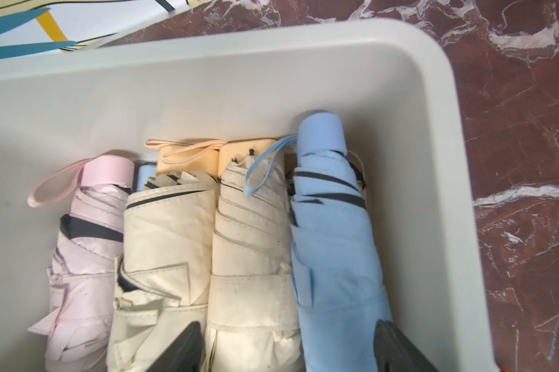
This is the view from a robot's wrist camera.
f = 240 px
Asked which side of the boxed blue umbrella at <338, 253> the pink umbrella at <80, 282> is on, which answer would be the truth, left or right?
(A) left
(B) right
-> A
Suppose a calibration error shifted a marker from the pink umbrella at <80, 282> to the boxed blue umbrella at <338, 253>. In which direction is the shift, left or right?
(A) right
(B) left
-> A
